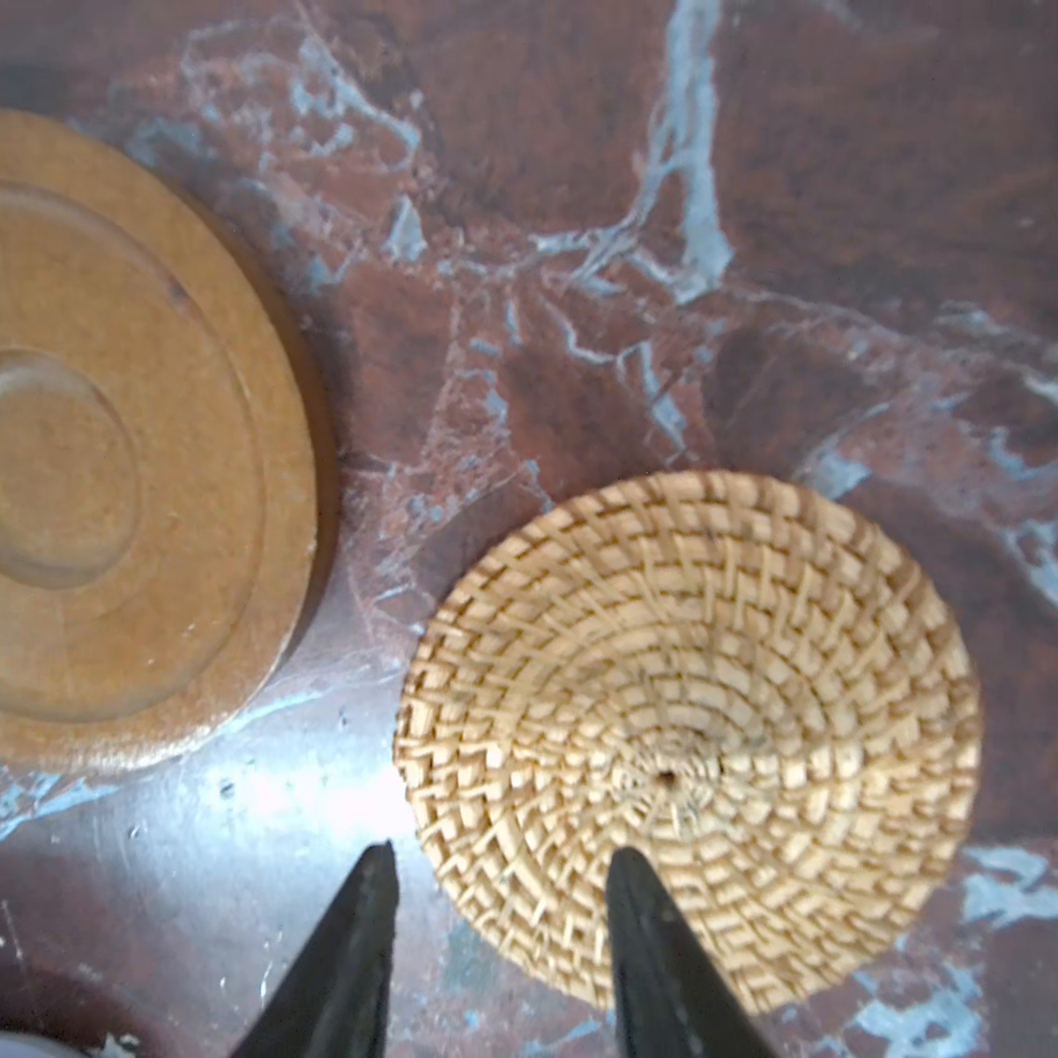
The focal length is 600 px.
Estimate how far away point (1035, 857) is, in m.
0.115
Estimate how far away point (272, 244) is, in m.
0.103
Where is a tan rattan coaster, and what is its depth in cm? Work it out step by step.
Pixel: (695, 685)
Opposite edges: (398, 730), (979, 750)
Size in pixels = sqrt((979 - 398)^2 + (750 - 730)^2) = 581 px
True size ≈ 10.2 cm
Distance from the camera = focal length * true size / size in pixels = 600 * 10.2 / 581 = 10.5 cm
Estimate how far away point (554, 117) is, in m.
0.095
